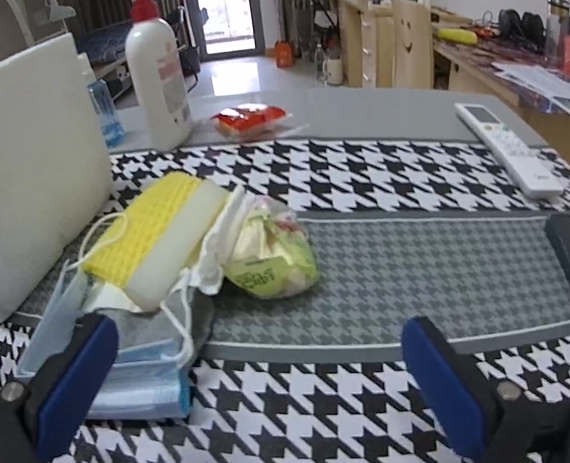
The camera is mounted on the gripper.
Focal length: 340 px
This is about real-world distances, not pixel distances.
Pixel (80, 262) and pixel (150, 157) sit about 189 millimetres from each other.
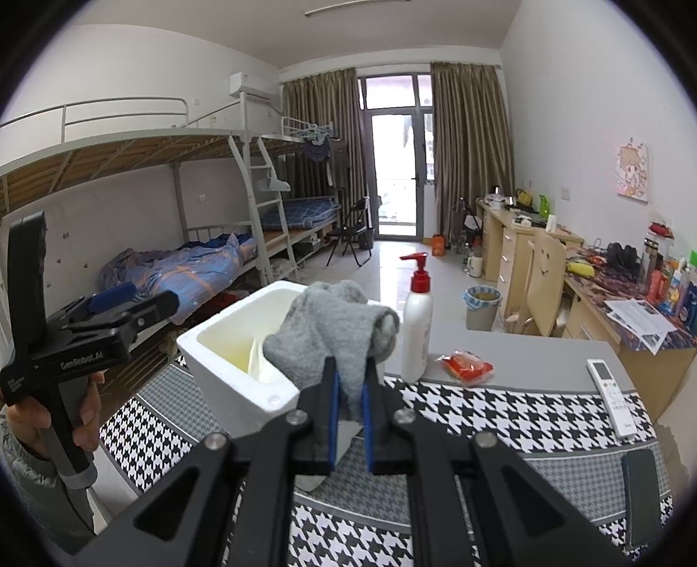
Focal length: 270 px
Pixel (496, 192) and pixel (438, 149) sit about 993 millimetres from each other.
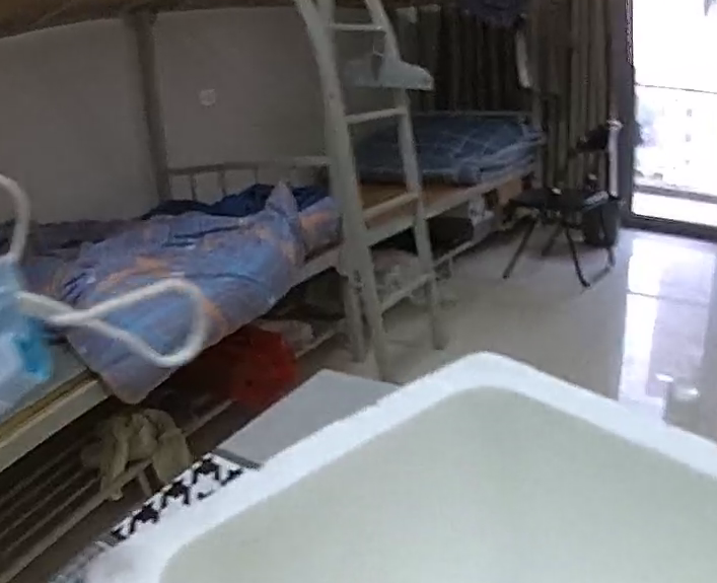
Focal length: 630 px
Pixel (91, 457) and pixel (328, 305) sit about 1099 millimetres from each other.
